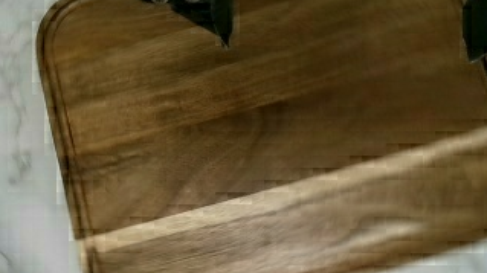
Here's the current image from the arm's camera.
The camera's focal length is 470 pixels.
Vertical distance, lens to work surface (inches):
16.6
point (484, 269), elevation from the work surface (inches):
0.0
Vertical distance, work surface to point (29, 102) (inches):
0.0
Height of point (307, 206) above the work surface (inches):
0.6
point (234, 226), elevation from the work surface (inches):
0.6
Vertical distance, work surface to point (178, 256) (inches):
0.6
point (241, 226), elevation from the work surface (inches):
0.6
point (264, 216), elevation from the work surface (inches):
0.6
